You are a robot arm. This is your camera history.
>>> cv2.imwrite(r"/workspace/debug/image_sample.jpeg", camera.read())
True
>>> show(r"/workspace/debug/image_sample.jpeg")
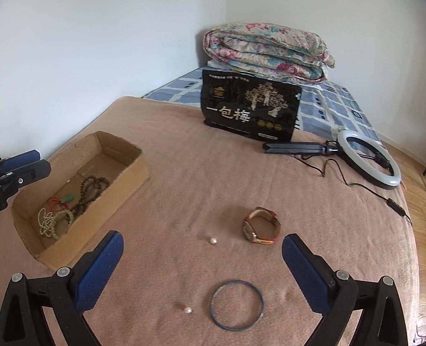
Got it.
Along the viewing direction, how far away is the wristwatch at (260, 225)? 29.0 centimeters.
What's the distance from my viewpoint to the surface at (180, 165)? 38.3 centimeters.
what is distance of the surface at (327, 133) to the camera 54.1 centimeters.
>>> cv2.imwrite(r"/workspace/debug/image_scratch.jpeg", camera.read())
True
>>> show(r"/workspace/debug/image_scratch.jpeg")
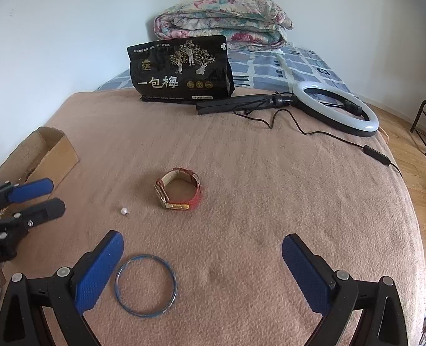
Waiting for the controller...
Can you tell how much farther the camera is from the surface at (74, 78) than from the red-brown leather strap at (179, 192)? 26.8 centimeters.
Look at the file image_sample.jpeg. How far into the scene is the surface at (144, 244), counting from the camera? 25.6 centimeters.
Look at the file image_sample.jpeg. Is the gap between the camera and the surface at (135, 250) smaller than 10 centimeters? No.
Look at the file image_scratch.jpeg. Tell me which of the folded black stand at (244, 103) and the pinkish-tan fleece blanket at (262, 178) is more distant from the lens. The folded black stand.
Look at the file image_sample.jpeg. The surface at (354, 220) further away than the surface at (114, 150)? No.
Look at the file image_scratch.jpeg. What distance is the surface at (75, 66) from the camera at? 49.8 centimeters.
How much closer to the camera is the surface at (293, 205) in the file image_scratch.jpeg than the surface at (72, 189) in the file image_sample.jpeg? 8.7 centimeters.
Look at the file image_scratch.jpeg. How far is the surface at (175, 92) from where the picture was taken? 39.7 centimeters.
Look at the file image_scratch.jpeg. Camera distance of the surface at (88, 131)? 36.9 centimeters.
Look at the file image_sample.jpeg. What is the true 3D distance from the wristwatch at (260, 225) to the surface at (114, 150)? 32.2 centimeters.
